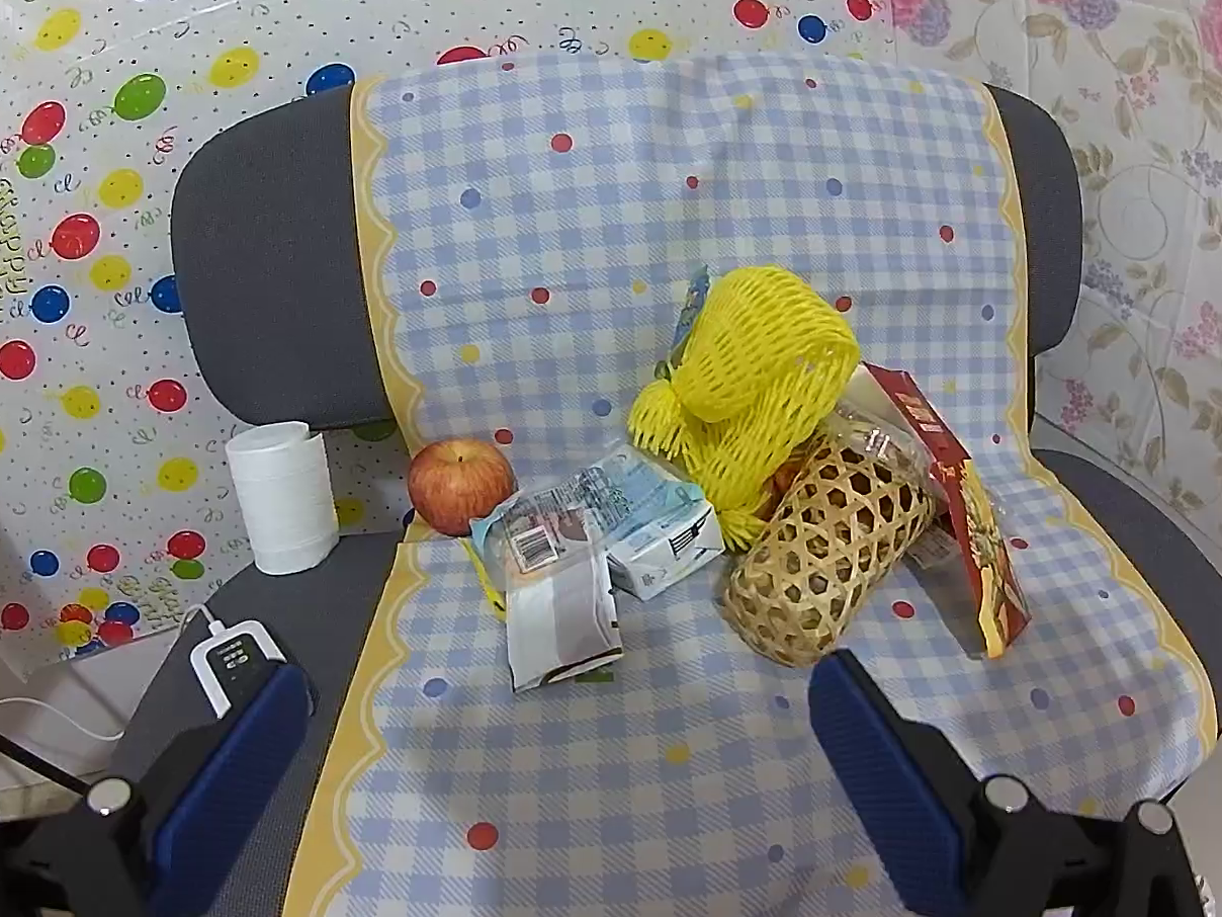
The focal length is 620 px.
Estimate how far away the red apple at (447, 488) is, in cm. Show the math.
Physical size ≈ 7.8 cm
Edges: (420, 515), (493, 445)
Size in the image = √((493 − 420)² + (515 − 445)²) = 101 px
Depth = focal length × physical size / size in the image = 620 × 7.8 / 101 = 47.9 cm
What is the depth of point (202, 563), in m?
0.652
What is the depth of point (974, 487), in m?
0.343
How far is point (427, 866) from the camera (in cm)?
25.7
